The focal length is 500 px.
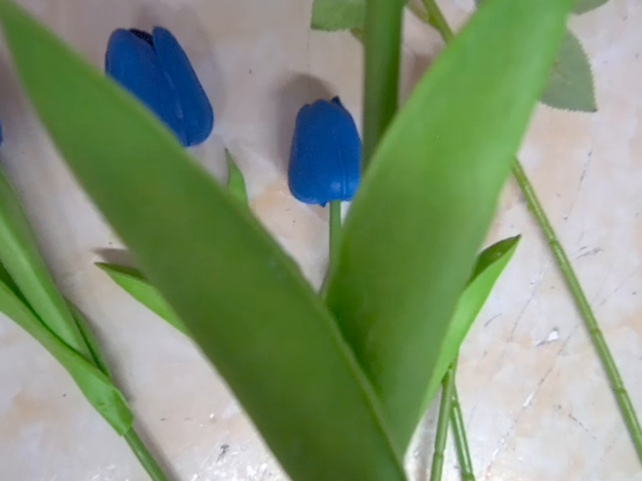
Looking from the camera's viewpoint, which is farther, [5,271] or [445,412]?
[445,412]

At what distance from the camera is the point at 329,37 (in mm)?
228

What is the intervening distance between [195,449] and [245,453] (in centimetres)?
2.2

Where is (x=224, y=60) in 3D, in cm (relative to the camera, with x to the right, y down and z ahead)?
(-4.1, -7.4, 22.2)

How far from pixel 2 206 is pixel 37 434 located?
0.302 ft

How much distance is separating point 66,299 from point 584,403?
0.833 feet

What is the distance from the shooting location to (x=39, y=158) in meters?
0.215

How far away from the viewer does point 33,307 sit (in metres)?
0.203

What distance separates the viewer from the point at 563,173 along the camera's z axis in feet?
0.812

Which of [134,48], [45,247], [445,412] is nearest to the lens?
[134,48]

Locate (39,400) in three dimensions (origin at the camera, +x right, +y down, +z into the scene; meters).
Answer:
(-0.116, 0.062, 0.220)

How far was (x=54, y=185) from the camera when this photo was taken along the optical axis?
21.7cm

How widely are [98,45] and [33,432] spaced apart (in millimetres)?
153

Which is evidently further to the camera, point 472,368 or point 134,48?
point 472,368

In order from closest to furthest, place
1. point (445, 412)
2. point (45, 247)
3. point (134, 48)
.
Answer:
point (134, 48) < point (45, 247) < point (445, 412)

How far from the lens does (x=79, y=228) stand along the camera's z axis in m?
0.219

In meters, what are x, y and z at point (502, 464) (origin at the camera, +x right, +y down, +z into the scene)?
(0.093, 0.106, 0.251)

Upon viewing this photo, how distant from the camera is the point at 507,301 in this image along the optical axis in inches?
9.72

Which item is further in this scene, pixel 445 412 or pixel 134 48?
pixel 445 412

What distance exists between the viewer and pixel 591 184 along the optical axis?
0.250 m

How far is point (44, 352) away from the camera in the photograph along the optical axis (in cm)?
21.9

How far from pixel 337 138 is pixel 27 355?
153mm
